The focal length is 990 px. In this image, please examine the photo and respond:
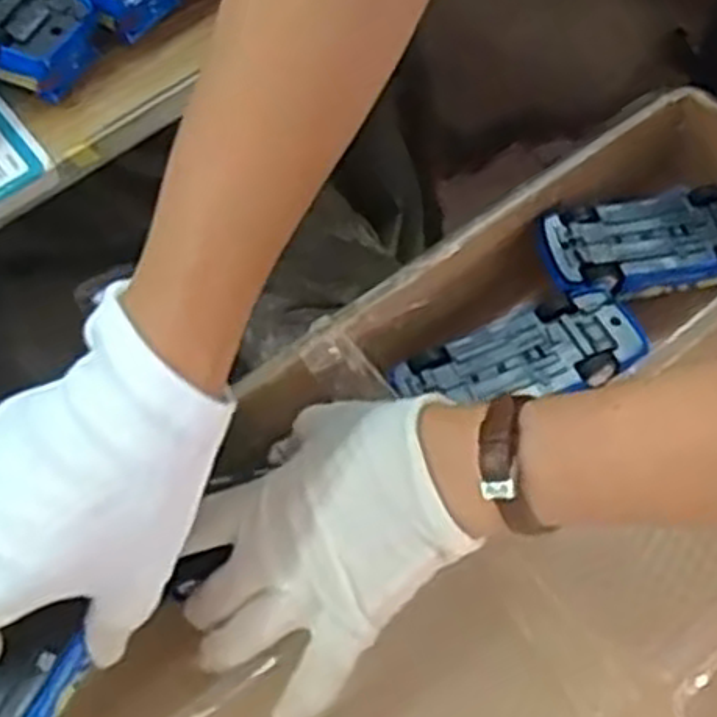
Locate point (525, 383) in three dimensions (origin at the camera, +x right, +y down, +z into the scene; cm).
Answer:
(8.3, 1.1, 50.6)

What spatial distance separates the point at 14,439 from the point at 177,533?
0.236ft

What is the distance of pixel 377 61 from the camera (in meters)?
0.347

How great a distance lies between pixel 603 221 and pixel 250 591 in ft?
0.906

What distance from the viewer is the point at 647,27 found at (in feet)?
5.028

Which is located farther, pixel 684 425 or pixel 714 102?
pixel 714 102

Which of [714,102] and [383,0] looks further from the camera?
[714,102]

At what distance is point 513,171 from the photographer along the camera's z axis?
1350mm

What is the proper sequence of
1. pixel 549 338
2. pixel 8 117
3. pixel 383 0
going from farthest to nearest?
1. pixel 549 338
2. pixel 8 117
3. pixel 383 0

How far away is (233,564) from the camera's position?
17.41 inches

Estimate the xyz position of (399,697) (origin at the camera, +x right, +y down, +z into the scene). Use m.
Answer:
(0.018, 0.155, 0.484)

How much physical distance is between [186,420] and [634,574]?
255mm

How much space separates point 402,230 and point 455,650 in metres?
0.346

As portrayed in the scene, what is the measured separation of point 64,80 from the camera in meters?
0.455

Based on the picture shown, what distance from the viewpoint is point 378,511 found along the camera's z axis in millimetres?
418

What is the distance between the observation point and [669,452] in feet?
1.119

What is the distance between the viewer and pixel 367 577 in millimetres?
418

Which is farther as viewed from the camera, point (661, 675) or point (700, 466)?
point (661, 675)

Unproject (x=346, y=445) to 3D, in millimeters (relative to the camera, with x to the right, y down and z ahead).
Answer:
(-6, 35, 425)

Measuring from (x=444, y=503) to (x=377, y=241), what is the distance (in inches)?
13.41

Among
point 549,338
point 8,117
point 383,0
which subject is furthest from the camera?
point 549,338

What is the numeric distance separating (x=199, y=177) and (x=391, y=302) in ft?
0.629

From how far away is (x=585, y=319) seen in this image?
52.4cm
